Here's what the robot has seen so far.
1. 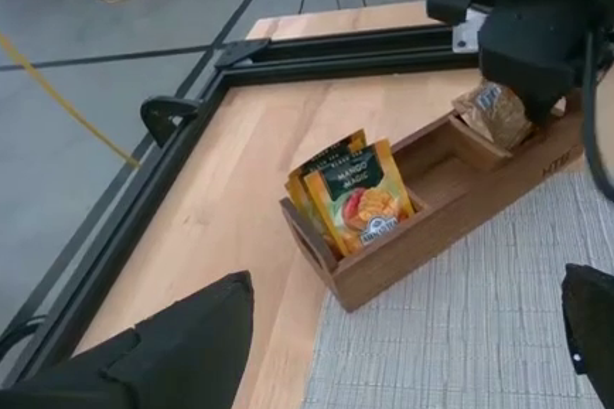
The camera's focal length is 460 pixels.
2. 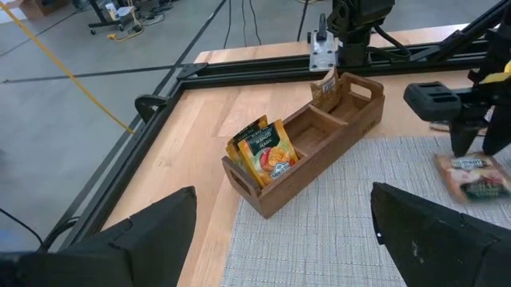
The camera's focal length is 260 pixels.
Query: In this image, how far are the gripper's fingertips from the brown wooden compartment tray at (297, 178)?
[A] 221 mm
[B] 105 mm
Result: A
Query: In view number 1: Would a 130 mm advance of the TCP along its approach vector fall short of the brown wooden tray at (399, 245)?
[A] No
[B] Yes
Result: B
